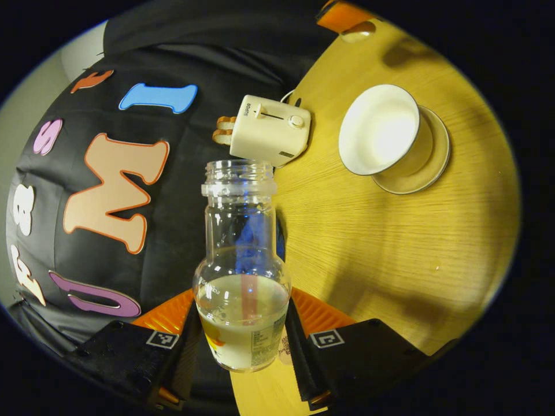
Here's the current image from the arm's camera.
Range to pixel (184, 126)?
(a) 192 mm
(b) 126 mm
(c) 292 mm
(d) 444 mm
d
which is nearer, pixel (201, 221) or the toaster seen at (270, 130)
(a) pixel (201, 221)
(b) the toaster seen at (270, 130)
b
farther from camera: pixel (138, 311) or pixel (243, 104)?
(a) pixel (138, 311)
(b) pixel (243, 104)
a
From the camera, how far is pixel (121, 314)?
(a) 566 mm
(b) 972 mm
(c) 329 mm
(d) 1670 mm
c
Quick one: depth of pixel (324, 270)?
(a) 413 mm
(b) 217 mm
(c) 114 mm
b
